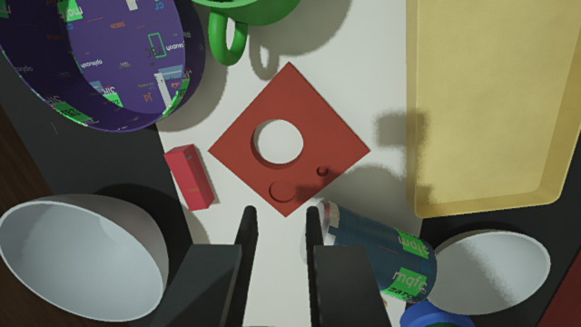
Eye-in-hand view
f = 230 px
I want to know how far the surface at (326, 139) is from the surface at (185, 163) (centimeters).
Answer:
13.8 cm
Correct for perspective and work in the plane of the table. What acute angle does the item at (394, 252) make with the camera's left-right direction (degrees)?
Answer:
23 deg
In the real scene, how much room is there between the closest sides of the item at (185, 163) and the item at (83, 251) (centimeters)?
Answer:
3.7 cm
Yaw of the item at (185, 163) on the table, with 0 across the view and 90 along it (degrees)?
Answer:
78 deg
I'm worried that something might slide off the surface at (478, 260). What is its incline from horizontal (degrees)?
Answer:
0 deg
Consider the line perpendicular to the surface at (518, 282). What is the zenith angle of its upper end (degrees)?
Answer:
53 deg
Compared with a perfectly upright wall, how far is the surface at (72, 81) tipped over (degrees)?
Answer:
9 deg
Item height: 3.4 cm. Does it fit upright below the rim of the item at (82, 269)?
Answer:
yep
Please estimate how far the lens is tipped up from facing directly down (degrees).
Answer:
24 deg
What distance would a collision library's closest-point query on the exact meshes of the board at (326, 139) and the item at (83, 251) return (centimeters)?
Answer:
9.3 cm
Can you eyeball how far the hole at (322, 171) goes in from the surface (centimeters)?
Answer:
0.9 cm
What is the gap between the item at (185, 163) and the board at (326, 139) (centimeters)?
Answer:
1.9 cm
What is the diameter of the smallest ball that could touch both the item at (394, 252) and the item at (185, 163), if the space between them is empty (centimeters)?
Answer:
10.6 cm
